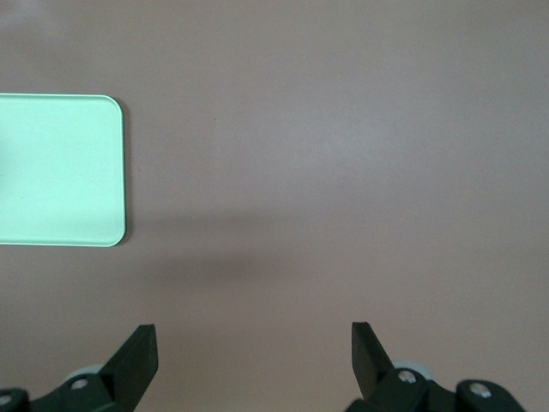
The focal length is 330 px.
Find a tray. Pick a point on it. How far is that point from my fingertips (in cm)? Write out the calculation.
Where the fingertips would meet: at (254, 328), depth ≈ 16.4 cm
Tray: at (62, 141), depth ≈ 58.3 cm
Forward = object depth − fingertip depth = 58.3 − 16.4 = 41.9 cm
Right of the fingertips ≈ -36.9 cm
Down from the fingertips ≈ -17.7 cm
Total distance = √(forward² + right² + down²) = √(41.9² + (-36.9)² + (-17.7)²) = 58.6 cm
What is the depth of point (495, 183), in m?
0.575
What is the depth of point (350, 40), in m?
0.555
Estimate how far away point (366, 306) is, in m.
0.605
